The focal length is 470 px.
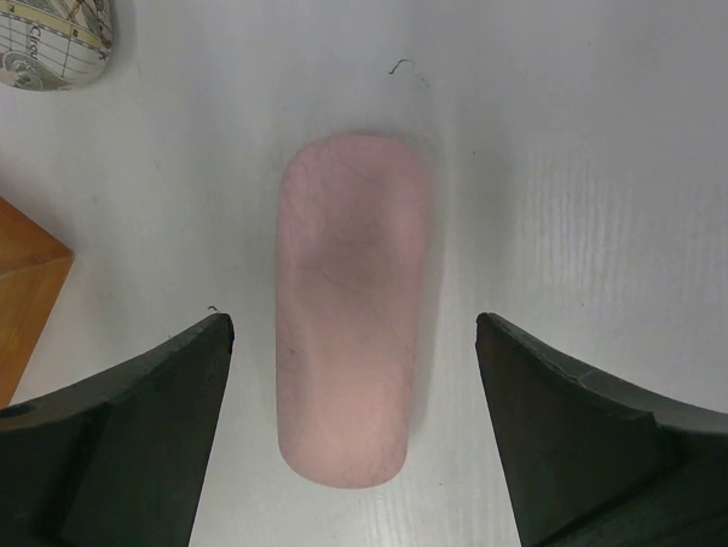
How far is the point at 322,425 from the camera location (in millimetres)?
200

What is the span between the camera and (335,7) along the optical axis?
19.2 cm

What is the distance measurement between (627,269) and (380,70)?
5.14 inches

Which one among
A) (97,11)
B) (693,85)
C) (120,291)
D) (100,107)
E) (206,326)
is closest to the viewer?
(206,326)

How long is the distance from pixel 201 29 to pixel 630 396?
8.42 inches

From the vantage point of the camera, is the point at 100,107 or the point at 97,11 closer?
the point at 97,11

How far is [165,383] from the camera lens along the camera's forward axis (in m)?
0.097

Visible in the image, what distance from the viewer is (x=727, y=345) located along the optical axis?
0.193 m

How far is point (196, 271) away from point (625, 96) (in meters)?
0.203

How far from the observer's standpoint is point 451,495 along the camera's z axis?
0.237 metres

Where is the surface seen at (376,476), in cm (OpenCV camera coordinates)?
(0.6, 9.0, 21.0)

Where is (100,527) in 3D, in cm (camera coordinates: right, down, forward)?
(-4.2, 4.1, 7.5)

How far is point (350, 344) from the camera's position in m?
0.187

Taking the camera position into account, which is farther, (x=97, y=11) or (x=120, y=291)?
(x=120, y=291)

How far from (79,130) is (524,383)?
235 mm

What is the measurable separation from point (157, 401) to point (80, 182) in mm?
190

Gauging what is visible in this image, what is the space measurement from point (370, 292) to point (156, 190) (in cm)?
12.4

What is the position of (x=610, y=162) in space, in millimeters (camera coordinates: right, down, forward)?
(97, -44, 185)

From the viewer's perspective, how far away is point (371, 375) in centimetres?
19.1

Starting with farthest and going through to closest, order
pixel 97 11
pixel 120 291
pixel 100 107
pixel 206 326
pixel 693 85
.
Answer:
pixel 120 291 → pixel 100 107 → pixel 97 11 → pixel 693 85 → pixel 206 326

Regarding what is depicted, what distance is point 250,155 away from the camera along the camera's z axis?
21.5 cm

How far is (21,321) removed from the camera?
24.3 cm

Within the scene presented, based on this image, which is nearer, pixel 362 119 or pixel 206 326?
pixel 206 326
